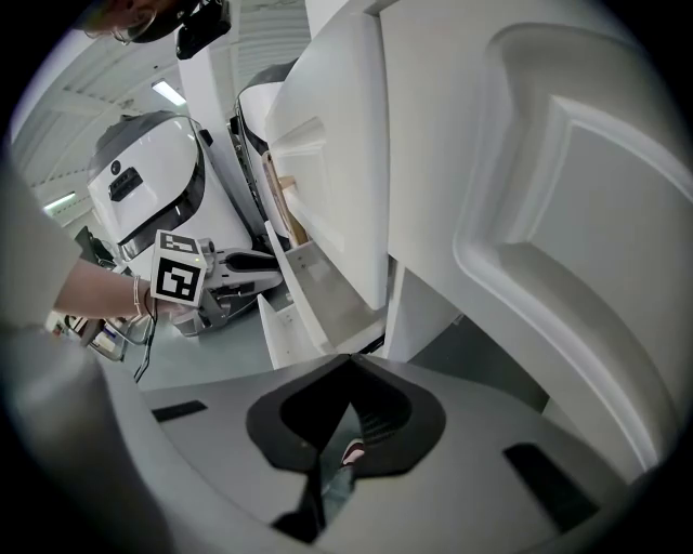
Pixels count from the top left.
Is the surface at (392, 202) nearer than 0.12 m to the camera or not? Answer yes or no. Yes.
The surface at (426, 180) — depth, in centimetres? 6.3
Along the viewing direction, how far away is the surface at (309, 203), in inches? 8.5
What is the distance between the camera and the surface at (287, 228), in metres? 0.563
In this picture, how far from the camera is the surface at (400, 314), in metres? 0.195
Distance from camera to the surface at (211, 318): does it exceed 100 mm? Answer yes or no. Yes.
